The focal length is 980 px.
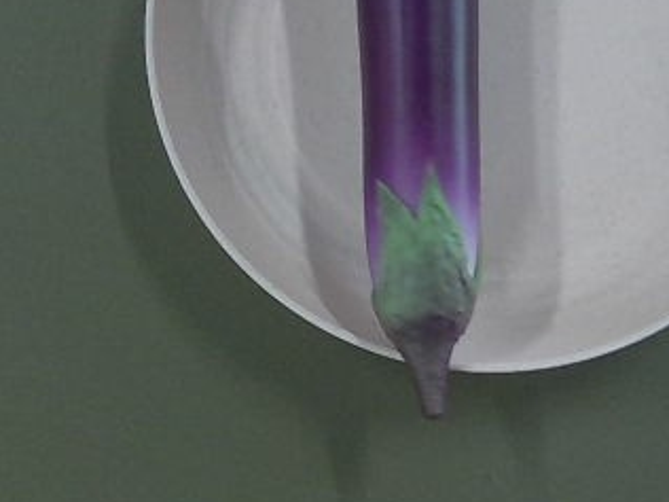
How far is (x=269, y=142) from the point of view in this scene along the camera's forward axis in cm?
34.7

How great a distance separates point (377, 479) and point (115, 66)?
17.4 cm

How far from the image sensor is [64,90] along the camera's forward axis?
0.357 m

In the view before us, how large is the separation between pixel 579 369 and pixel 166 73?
17.4 cm

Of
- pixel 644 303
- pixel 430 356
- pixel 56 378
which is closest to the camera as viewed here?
pixel 430 356

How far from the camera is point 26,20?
0.360m

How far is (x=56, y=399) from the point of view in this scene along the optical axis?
34.9 cm

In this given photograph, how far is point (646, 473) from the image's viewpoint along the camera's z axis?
1.115ft

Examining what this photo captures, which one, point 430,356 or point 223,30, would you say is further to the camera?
point 223,30

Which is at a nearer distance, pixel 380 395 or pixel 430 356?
pixel 430 356

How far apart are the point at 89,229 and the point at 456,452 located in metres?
0.151

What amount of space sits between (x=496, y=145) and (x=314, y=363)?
101mm

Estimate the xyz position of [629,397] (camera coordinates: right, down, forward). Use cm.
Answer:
(10.4, 5.1, 34.2)

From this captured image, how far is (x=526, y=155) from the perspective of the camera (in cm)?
34.7

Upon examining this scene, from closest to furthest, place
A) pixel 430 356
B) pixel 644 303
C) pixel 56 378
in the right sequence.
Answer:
1. pixel 430 356
2. pixel 644 303
3. pixel 56 378

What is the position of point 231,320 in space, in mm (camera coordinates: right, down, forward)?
(-36, 25, 349)

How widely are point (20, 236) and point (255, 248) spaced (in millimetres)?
88

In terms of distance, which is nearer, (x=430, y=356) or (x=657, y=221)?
(x=430, y=356)

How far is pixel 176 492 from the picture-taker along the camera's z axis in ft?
1.133

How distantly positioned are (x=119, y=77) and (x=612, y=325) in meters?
0.193

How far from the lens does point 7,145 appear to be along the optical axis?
357mm

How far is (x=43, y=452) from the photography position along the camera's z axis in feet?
1.142

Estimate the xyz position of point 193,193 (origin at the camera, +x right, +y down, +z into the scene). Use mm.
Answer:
(-45, -18, 320)
